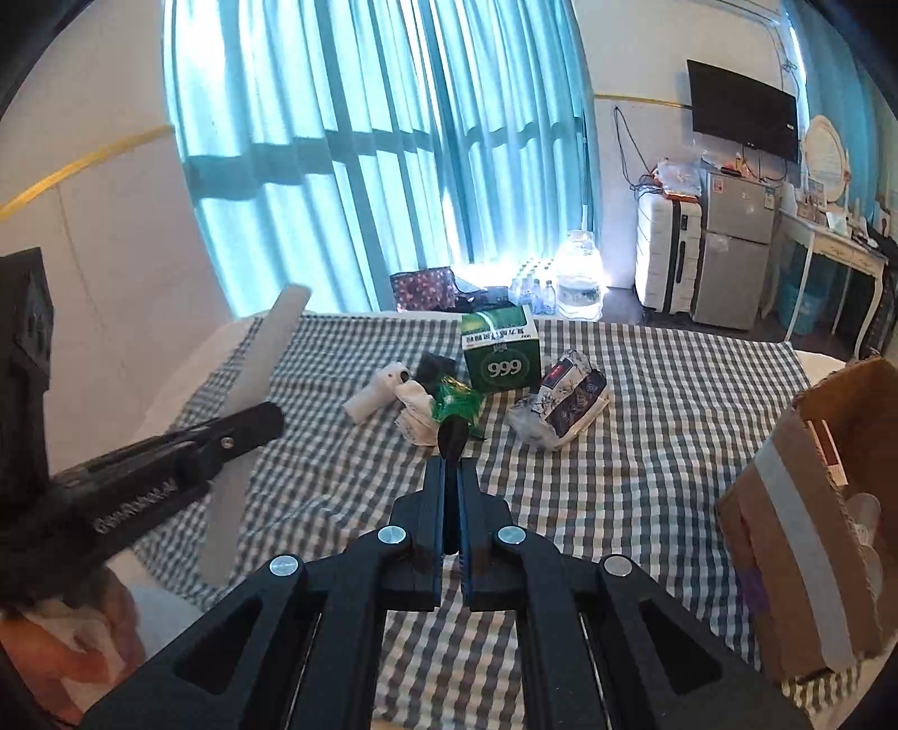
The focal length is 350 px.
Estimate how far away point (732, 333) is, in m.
1.320
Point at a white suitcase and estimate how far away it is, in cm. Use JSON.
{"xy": [668, 226], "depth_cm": 120.2}
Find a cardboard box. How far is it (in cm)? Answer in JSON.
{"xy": [500, 341], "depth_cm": 38.8}
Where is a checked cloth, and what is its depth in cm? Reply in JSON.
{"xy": [637, 485], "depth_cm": 29.2}
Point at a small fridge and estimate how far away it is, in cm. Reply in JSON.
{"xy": [722, 257], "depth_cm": 115.1}
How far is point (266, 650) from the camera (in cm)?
3.7
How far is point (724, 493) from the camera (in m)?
0.258
